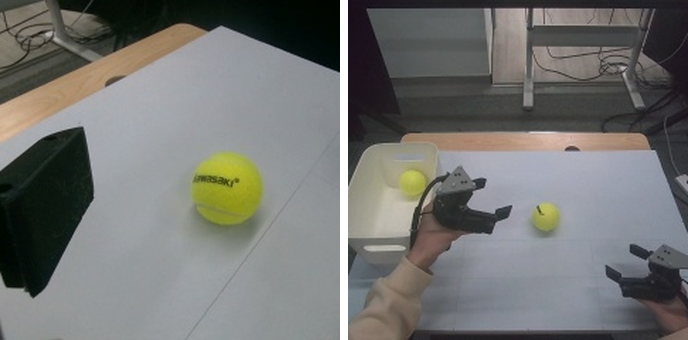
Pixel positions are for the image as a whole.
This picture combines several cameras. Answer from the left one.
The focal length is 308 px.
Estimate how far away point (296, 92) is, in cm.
47.0
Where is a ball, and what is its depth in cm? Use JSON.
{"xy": [227, 187], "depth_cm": 25.8}
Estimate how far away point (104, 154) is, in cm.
34.9
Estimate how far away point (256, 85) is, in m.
0.475
